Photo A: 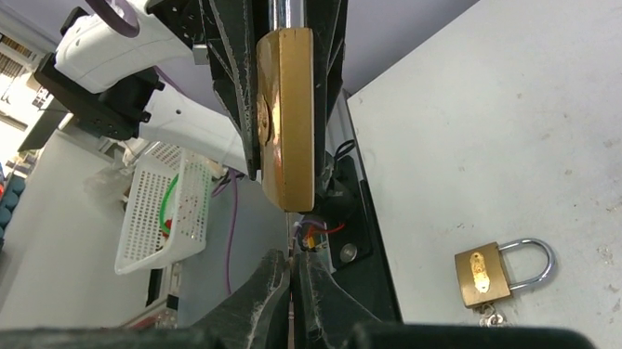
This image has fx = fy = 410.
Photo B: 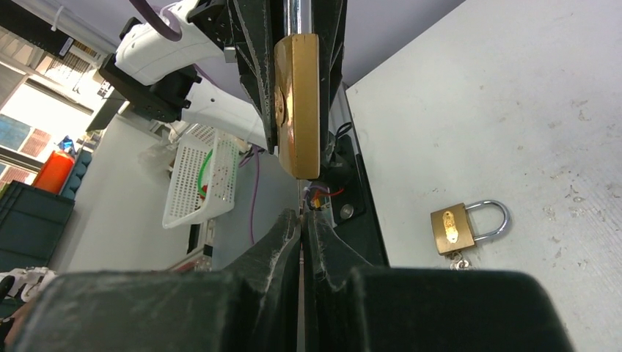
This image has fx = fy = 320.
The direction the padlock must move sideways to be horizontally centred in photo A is left.
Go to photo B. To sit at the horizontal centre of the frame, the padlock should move left.
